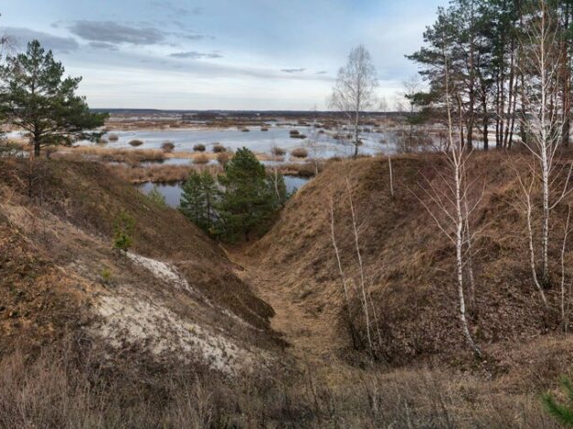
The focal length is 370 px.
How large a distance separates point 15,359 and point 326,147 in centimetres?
4617

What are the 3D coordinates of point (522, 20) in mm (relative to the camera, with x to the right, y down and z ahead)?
(13223, -10911, 21192)

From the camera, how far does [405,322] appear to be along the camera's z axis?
44.0 feet

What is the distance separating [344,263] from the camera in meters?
21.4

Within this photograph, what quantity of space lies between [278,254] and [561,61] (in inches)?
737

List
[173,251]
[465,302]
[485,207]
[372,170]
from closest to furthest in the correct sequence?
1. [465,302]
2. [485,207]
3. [173,251]
4. [372,170]

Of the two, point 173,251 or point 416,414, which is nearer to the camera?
point 416,414

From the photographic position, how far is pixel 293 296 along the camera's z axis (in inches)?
804

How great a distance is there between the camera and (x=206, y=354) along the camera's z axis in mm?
9502

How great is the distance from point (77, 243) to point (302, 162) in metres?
52.0

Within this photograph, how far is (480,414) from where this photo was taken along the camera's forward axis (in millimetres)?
6165

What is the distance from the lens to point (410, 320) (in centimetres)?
1337

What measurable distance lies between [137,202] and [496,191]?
21.5 m

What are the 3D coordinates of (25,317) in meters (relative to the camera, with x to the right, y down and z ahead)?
(-5.75, 2.26, 7.99)

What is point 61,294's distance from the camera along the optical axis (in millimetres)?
8741

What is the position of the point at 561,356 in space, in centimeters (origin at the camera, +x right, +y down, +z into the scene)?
(616, 319, 849)

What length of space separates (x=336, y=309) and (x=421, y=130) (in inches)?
937

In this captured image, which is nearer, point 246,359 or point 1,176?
point 246,359

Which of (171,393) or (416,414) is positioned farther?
(171,393)

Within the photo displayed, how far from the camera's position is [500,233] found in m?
15.5

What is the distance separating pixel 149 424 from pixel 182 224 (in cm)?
2319

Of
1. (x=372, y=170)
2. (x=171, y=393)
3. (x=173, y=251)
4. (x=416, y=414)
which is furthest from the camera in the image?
(x=372, y=170)

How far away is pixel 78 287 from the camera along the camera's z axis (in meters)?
9.21
